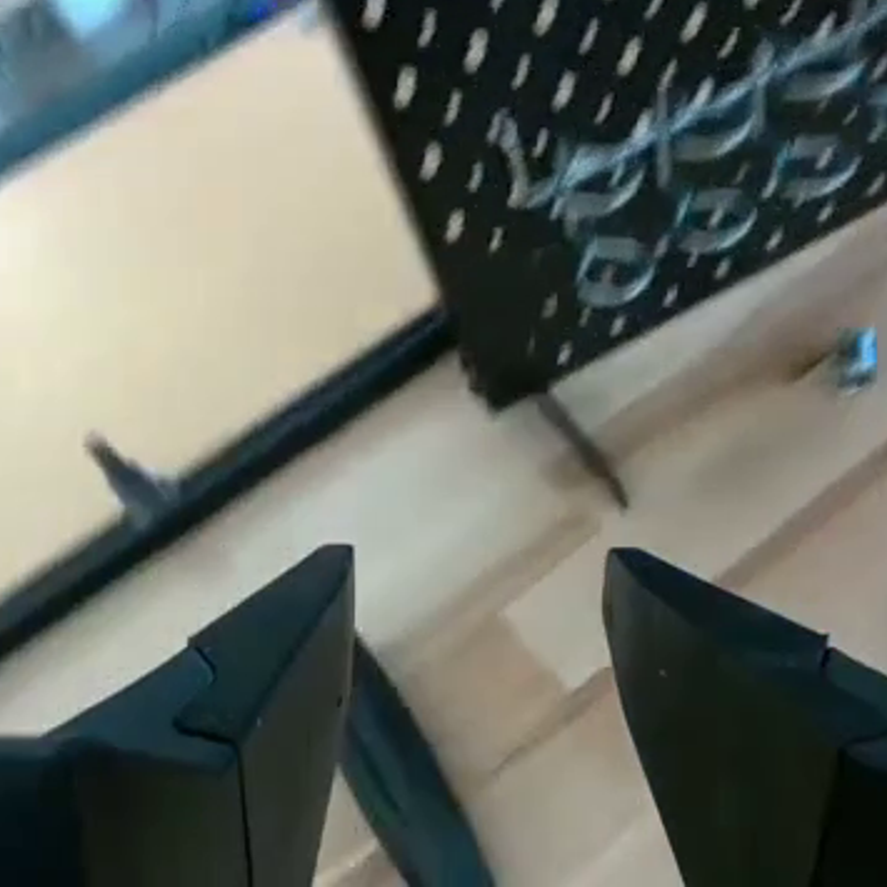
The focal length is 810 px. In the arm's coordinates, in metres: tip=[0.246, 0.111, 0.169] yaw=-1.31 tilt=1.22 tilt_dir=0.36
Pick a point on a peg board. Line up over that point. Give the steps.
Peg board: pixel (543, 53)
Going straight down, the gripper lands: below the picture
Offset right in the picture ≈ 0.036 m
Offset up in the picture ≈ 0.205 m
Picture right, in the arm's axes = (cos(yaw), sin(yaw)) = (cos(-1.31), sin(-1.31)) = (0.258, -0.966)
Picture up, in the arm's axes = (-sin(yaw), cos(yaw)) = (0.966, 0.258)
Move = offset right · picture right + offset up · picture up = 0.036 · (0.258, -0.966) + 0.205 · (0.966, 0.258) = (0.207, 0.018) m
New position = tip + move = (0.246, 0.111) + (0.207, 0.018) = (0.453, 0.129) m
Distance to move = √(0.207² + 0.018²) = 0.208 m
Lined up before moving (within 0.02 m)? 0.208 ≥ 0.02, so no
